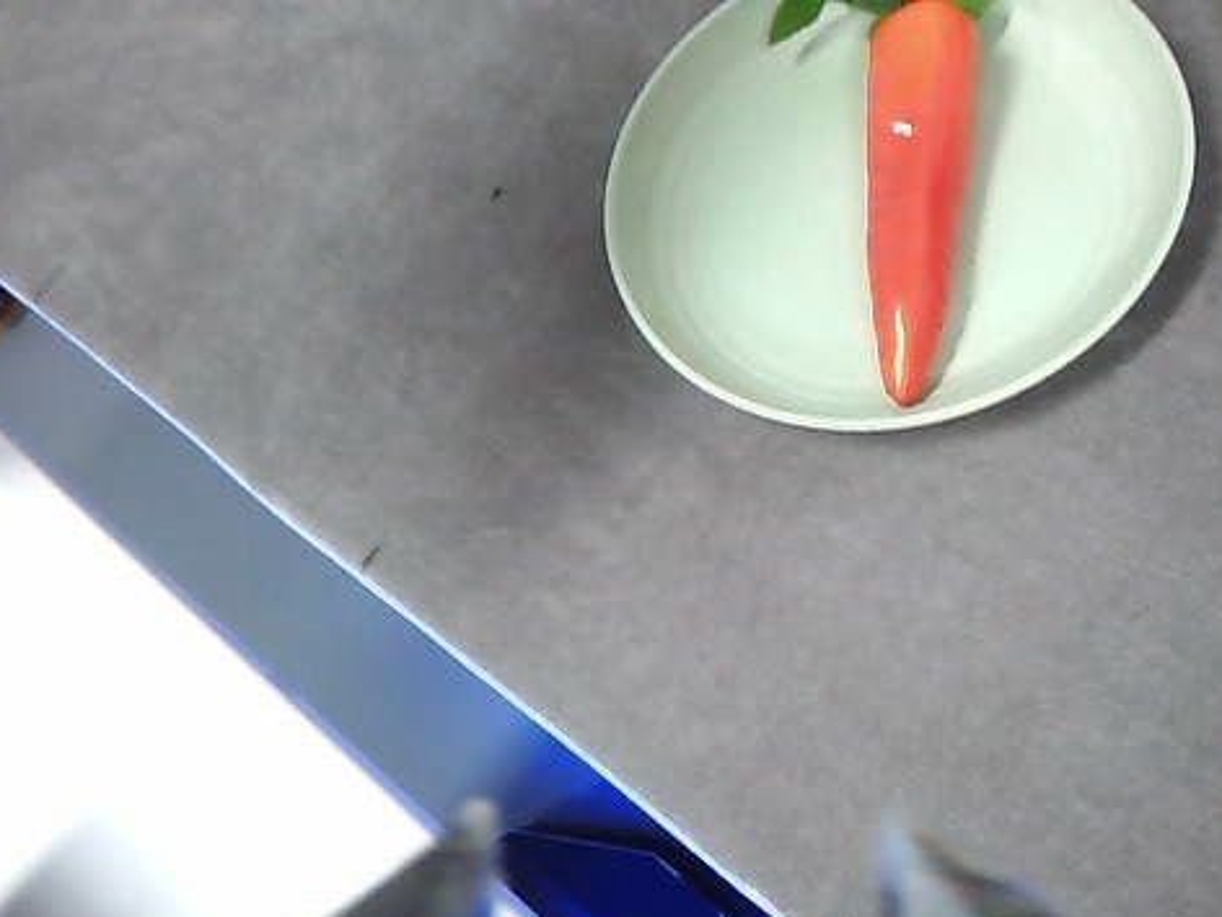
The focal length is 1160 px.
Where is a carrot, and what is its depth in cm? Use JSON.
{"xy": [922, 50], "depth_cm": 39.0}
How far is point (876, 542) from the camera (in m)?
0.39
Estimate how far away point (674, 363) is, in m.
0.40
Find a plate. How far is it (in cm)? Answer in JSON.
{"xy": [733, 192], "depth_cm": 43.5}
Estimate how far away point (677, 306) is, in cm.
41.9
